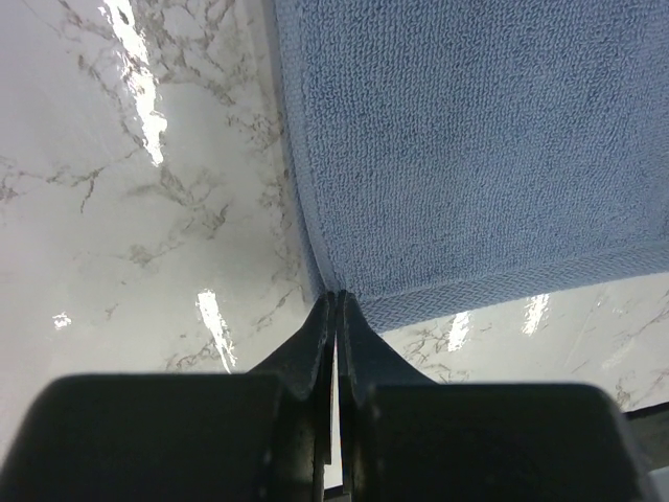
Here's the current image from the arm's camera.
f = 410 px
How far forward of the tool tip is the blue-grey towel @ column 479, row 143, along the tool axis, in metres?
0.032 metres.
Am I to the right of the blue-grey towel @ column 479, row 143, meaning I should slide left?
No.
